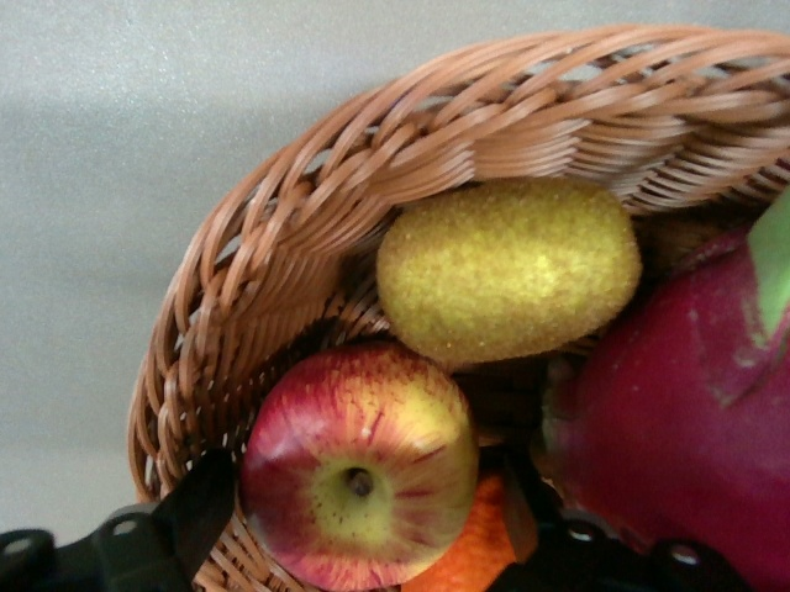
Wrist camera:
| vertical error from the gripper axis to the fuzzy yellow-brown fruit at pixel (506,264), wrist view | Up by 7.5 centimeters. |
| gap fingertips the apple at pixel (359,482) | 3.8 centimeters. |
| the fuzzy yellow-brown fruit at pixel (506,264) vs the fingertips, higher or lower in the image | Higher. |
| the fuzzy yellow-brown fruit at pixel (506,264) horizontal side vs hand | Right. |
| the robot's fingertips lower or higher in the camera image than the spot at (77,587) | Higher. |
